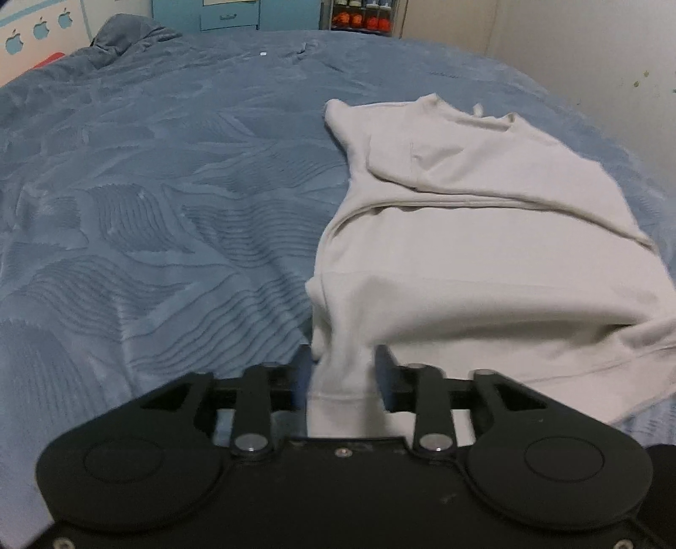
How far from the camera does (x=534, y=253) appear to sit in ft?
0.876

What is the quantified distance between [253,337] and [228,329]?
18 mm

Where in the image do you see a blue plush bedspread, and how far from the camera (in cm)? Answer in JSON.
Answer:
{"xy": [160, 220], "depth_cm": 24.4}

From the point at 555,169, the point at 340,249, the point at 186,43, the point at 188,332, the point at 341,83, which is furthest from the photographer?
the point at 186,43

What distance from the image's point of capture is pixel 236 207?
0.265m

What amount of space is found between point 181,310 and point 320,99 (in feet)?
1.349

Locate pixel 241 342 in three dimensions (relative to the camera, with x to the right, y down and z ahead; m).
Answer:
(-0.070, 0.042, 0.187)

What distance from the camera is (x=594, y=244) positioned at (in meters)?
0.294

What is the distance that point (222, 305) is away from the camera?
0.652 feet

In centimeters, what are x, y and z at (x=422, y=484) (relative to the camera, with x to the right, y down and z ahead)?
(1.3, 4.0, 5.1)

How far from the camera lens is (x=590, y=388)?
0.183 metres

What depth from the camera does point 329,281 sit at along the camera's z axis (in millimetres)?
191

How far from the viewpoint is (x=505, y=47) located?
197.8 cm

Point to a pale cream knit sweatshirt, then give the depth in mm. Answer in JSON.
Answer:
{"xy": [464, 236], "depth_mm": 270}

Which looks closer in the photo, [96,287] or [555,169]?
[96,287]

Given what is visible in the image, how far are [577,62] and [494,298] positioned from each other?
88.87 inches

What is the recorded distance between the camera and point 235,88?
0.483m

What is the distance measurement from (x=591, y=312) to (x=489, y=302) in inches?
4.02

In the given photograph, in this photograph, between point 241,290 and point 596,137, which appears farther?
point 596,137
